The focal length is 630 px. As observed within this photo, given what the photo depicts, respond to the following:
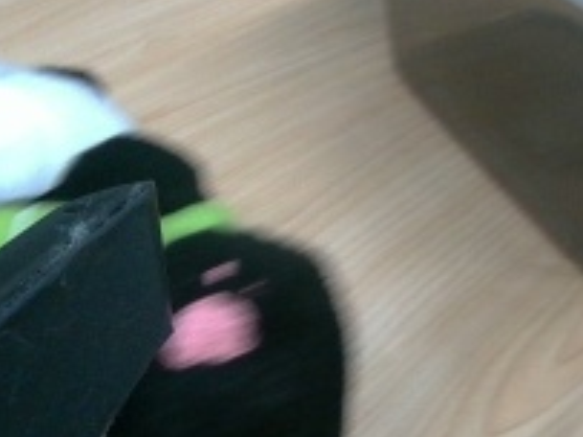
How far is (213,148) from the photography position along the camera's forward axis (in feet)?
1.027

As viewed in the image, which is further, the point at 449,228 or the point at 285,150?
the point at 285,150

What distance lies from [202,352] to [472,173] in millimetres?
195

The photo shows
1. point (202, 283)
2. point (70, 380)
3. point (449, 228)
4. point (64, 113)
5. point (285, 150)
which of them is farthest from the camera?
point (285, 150)

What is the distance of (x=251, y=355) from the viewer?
0.121 meters

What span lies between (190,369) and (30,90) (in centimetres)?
12.5

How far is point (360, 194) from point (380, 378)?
90mm

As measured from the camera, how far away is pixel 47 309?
0.225 ft

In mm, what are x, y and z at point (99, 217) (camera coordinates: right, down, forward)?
(-22, 0, 79)

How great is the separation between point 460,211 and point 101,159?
158 millimetres

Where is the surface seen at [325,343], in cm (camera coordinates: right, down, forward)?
(0.7, 2.5, 12.5)

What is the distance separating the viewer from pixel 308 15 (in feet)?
1.253

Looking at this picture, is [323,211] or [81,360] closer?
[81,360]

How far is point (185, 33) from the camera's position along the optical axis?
1.251 feet

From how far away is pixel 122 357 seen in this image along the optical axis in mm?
81

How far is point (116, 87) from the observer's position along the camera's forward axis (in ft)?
1.156

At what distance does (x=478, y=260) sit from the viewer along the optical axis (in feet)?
0.814

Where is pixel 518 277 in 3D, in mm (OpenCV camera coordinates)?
(91, 24, 241)

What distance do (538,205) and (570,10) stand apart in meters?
0.096

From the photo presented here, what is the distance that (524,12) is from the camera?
0.666ft

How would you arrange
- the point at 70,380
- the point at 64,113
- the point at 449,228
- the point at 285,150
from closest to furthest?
the point at 70,380
the point at 64,113
the point at 449,228
the point at 285,150

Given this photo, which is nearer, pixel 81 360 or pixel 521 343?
pixel 81 360

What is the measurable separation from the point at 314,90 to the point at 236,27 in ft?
0.262
